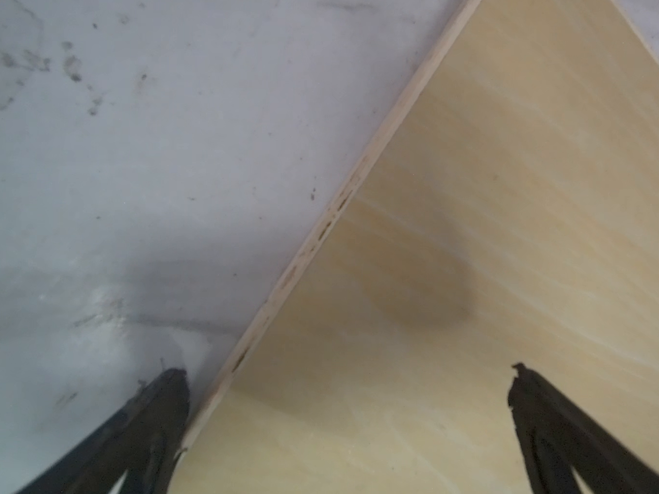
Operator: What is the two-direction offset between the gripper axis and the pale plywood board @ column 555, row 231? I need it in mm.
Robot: 76 mm right, 23 mm up
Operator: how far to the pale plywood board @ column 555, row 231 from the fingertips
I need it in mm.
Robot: 91 mm
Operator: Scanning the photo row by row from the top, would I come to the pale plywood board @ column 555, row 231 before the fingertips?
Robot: yes
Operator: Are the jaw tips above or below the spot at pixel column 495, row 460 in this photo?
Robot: above
